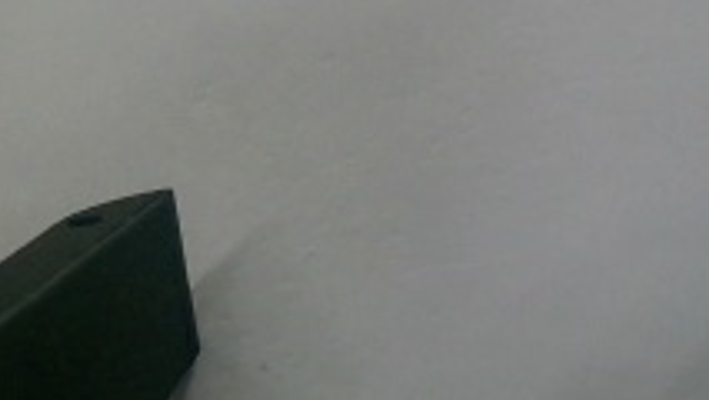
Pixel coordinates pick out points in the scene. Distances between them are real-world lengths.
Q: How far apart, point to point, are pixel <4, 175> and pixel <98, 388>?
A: Roughly 55 millimetres.
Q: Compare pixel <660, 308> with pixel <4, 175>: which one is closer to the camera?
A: Pixel <660, 308> is closer to the camera.
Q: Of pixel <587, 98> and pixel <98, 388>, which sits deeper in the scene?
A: Pixel <587, 98> is further.
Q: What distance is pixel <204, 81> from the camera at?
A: Roughly 121 millimetres from the viewpoint.
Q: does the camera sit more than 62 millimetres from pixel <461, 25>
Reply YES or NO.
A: YES
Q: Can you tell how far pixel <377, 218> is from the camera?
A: That's 106 millimetres.
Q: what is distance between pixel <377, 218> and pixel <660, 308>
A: Estimated: 42 millimetres.
